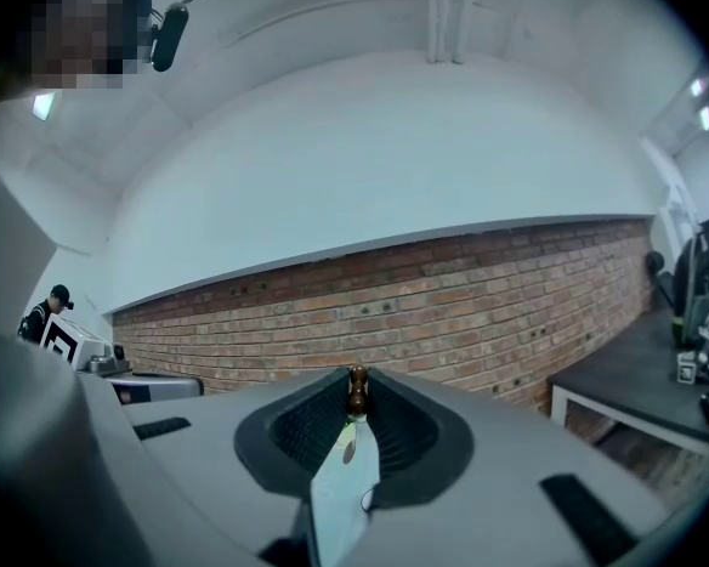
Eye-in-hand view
What's the spatial distance between point (x=504, y=254) and point (x=448, y=330) in inches? Just the number.
Answer: 15.8
Which object lies further away from the lens, point (x=205, y=318) or point (x=448, y=330)?
Answer: point (x=205, y=318)
Estimate depth: point (x=408, y=361). In inches, please. Just the number.
Answer: 25.1
Estimate the distance between the camera and point (x=449, y=239). In inches, please. Just the number.
Answer: 26.7
Who's closer to the camera, point (x=504, y=254) or point (x=317, y=129)?
Answer: point (x=504, y=254)
